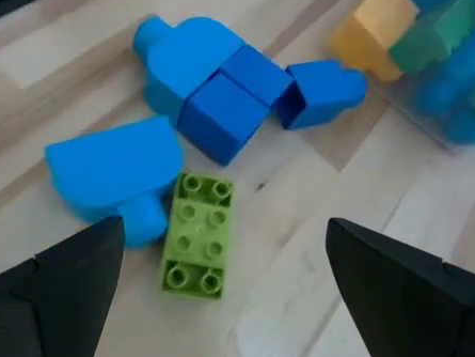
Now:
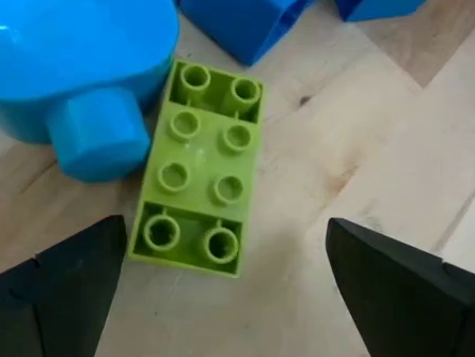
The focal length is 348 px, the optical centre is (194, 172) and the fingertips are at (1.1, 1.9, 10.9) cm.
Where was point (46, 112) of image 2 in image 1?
[109, 210]
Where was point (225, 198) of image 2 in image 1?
[213, 254]
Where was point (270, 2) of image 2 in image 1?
[233, 137]
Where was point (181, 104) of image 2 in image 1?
[184, 198]
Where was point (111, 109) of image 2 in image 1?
[145, 207]
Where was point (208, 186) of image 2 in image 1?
[202, 248]
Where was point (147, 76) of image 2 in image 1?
[165, 186]
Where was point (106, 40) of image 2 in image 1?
[142, 168]
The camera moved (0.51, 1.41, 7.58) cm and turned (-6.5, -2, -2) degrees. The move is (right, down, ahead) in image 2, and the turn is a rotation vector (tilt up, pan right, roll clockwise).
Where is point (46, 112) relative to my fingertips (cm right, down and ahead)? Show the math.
Same point in image 1: (109, 210)
Lens distortion: small
Corrected for the turn = (109, 210) rotated by (6.5, 2, 2) degrees = (122, 167)
Disparity in x = 122 - 46 = 76 px
Pixels from centre = 122 - 194 = -72 px
Depth = (focal length * move right - pixels from centre * move ahead) / disparity = (348 * 0.51 - (-72) * 7.58) / 76 = (177.48 - (-545.76)) / 76 = 723.24 / 76 = 9.5 cm
Right of the camera = (x - centre x) * depth / focal length = (46 - 194) * 9.5 / 348 = -4.0 cm
Down from the camera = (y - centre y) * depth / focal length = (112 - 172) * 9.5 / 348 = -1.6 cm
From the fingertips = (right, down, depth) - fingertips = (-4.0, -1.6, 9.5) - (1.1, 1.9, 10.9) = (-5.1, -3.5, -1.4) cm
Would closing now pinch that exact spot? no
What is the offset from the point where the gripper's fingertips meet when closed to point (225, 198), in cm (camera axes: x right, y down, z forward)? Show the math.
Same point in image 1: (213, 254)
Lens distortion: small, but the shift is too small to rely on once the turn is undone
Depth by eye: about 9.9 cm
Right of the camera = (x - centre x) * depth / focal length = (225 - 194) * 9.9 / 348 = 0.9 cm
Down from the camera = (y - centre y) * depth / focal length = (198 - 172) * 9.9 / 348 = 0.7 cm
From the fingertips = (right, down, depth) - fingertips = (0.9, 0.7, 9.9) - (1.1, 1.9, 10.9) = (-0.2, -1.2, -1.0) cm
Would closing now pinch that exact spot? maybe
